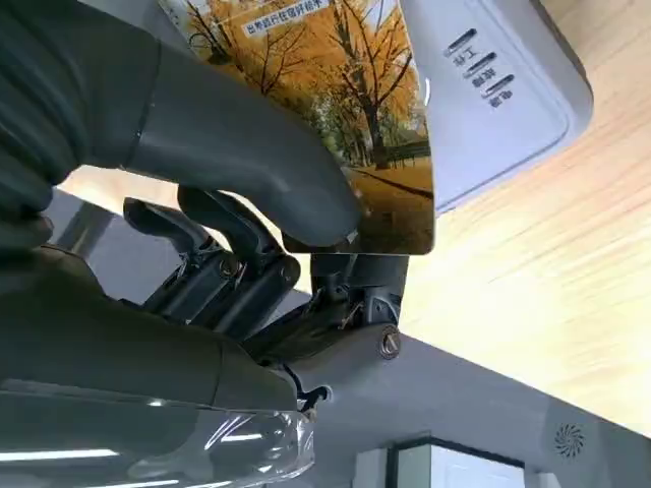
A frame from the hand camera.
Query: How much extra depth does the spot at pixel column 624, row 359 have over the point at column 495, row 92 (centimeters)? Roughly is fine. Don't use digits.
Result: seventeen centimetres
Query: For this image, determine the depth of the pale wooden table at column 589, row 285. Report lengths in centimeters. Roughly is fine. Don't use digits.
Result: twenty-two centimetres
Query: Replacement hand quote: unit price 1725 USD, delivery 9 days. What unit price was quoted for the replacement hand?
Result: 1725 USD
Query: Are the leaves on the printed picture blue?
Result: No, they're yellow-orange.
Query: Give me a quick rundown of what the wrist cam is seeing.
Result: A dark robotic hand is gripping a card with an autumn tree picture on it, next to a pale plastic device with rounded corners. They're over a light wood-grain surface. Grey floor and a white boxy object show along the bottom of the view.
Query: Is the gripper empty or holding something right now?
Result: It's holding a printed card.
Query: Tell me how far into the scene the spot at pixel column 489, row 340 sits, measured from the camera. Report lengths in centimeters. Roughly is fine. Don't use digits.
Result: twenty-nine centimetres
